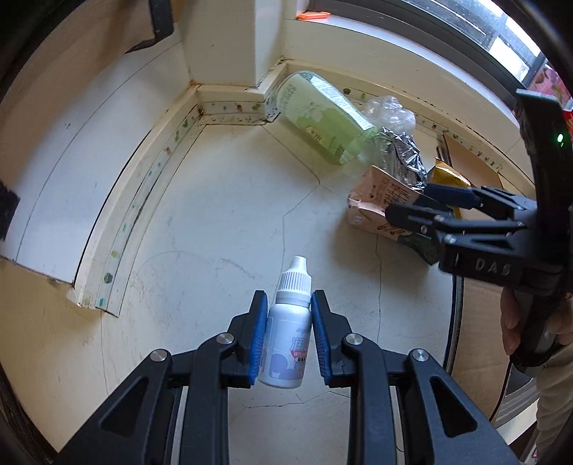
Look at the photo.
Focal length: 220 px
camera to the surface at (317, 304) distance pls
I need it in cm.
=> The surface at (317, 304) sits about 10.6 cm away.
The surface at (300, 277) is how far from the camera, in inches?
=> Somewhere near 4.6 in.
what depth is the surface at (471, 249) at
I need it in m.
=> Approximately 0.084 m.
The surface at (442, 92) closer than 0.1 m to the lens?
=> no
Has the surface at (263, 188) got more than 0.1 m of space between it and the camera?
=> yes
